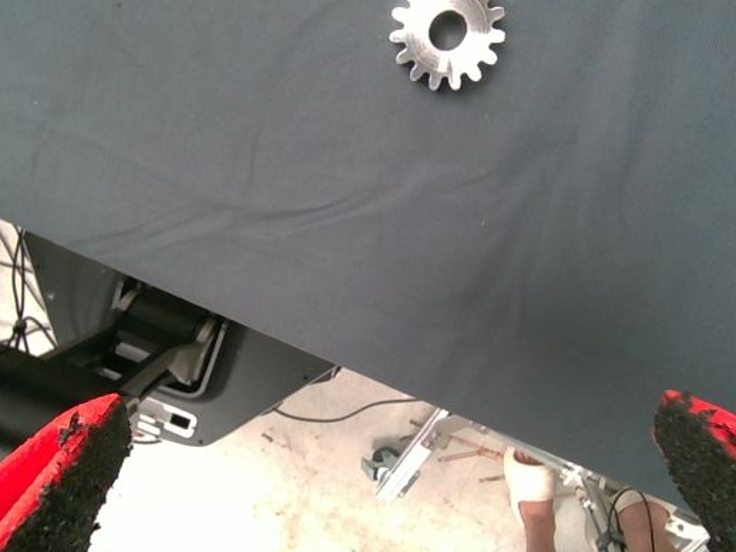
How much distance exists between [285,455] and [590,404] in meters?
1.343

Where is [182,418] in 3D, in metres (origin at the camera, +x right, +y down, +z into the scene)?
(-0.381, 0.294, 1.112)

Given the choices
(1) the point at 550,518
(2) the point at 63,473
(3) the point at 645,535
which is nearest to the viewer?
(2) the point at 63,473

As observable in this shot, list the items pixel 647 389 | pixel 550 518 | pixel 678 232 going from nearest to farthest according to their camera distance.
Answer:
pixel 678 232, pixel 647 389, pixel 550 518

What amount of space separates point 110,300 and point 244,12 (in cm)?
89.1

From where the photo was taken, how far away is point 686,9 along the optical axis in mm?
254

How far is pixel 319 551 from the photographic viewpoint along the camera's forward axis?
5.452 feet

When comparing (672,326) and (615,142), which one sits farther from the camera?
(672,326)

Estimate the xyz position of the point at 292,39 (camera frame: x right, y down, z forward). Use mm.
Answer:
(-39, -121, 274)

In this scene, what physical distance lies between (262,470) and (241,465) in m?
0.064

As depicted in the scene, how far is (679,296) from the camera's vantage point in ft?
1.008

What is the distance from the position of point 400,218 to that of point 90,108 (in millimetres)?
182

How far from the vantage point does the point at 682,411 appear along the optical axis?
0.302 ft

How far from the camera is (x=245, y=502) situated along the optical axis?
5.335 ft

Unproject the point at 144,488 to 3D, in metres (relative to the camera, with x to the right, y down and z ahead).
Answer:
(-0.679, 0.645, 1.635)

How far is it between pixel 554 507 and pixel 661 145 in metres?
1.436

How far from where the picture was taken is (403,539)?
1.616 m

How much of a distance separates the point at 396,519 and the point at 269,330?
1.433 meters

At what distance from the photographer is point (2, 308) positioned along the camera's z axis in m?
1.434

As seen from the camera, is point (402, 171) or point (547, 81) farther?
point (402, 171)

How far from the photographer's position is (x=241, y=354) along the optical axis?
3.382ft

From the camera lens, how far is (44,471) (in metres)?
0.074
